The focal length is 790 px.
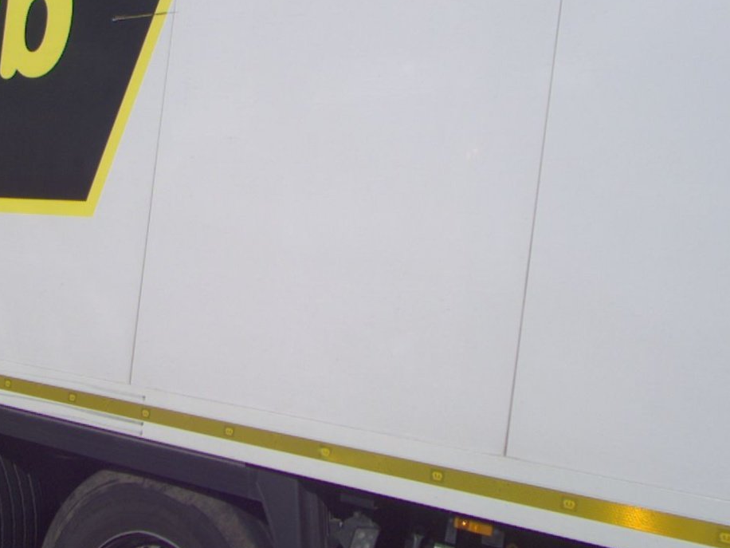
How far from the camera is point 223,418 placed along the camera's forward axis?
2.30 m

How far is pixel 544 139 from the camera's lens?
2.07 meters

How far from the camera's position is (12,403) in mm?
2936

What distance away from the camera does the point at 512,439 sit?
198 centimetres

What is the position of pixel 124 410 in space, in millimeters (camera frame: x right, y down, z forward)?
(-751, 411, 2361)

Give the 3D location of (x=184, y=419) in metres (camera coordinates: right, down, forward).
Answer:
(-0.59, 0.46, 2.49)

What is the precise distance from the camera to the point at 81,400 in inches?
117

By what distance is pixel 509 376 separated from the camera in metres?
2.04

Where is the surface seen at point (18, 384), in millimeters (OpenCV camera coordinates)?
(-1214, 372, 2601)

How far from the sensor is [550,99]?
205cm

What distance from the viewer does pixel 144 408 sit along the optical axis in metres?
2.38

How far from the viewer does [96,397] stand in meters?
2.44
